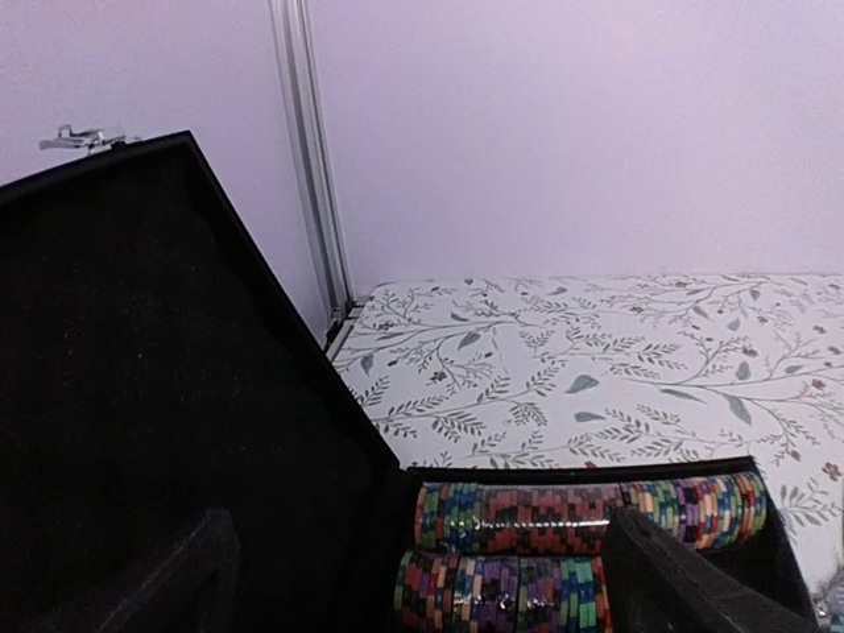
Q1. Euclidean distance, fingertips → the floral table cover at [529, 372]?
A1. 28.0 cm

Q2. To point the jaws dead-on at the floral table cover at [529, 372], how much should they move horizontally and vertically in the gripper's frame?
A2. right by 9.0 cm, down by 11.3 cm

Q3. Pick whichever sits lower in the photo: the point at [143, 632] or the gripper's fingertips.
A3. the point at [143, 632]

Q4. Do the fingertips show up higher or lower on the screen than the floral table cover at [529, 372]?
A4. lower

